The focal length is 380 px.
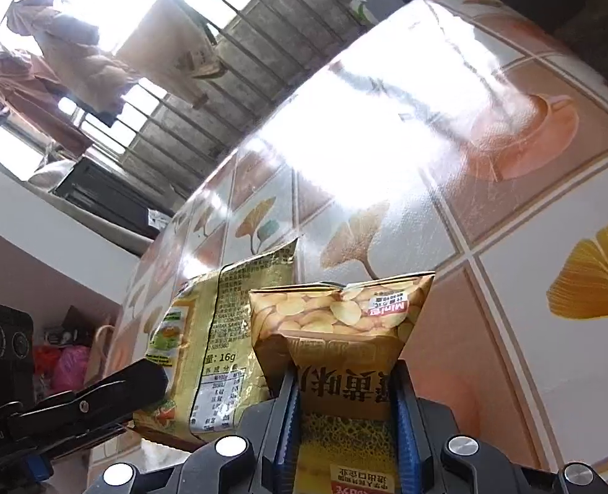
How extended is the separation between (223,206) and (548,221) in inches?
13.75

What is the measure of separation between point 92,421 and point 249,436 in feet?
0.333

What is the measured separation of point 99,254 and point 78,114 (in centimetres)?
123.3

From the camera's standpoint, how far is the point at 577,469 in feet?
0.173

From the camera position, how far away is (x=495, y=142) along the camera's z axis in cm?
16.6

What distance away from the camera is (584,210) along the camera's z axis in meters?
0.114

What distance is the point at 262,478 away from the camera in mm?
68

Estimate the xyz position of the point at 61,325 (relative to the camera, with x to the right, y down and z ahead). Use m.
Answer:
(-1.074, 0.310, 1.397)

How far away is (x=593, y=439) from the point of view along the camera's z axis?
76 mm

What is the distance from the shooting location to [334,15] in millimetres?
1936

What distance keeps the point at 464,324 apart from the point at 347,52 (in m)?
0.369

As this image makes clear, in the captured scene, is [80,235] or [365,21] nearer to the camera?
[80,235]

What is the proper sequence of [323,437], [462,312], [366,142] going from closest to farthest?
[323,437], [462,312], [366,142]

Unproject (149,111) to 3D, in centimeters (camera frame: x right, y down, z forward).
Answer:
(-103.7, -90.6, 226.9)

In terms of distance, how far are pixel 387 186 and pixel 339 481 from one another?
0.162 metres

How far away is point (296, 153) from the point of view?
33.6 cm

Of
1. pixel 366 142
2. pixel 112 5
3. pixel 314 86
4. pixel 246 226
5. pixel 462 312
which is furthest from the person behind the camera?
pixel 112 5

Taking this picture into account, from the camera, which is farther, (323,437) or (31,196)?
(31,196)

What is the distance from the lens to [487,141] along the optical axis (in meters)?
0.170

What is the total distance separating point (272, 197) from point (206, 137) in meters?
2.306

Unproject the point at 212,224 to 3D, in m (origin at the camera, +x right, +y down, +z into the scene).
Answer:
(-0.102, -0.026, 0.416)

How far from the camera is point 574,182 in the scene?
0.122 metres

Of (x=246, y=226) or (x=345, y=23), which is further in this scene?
(x=345, y=23)
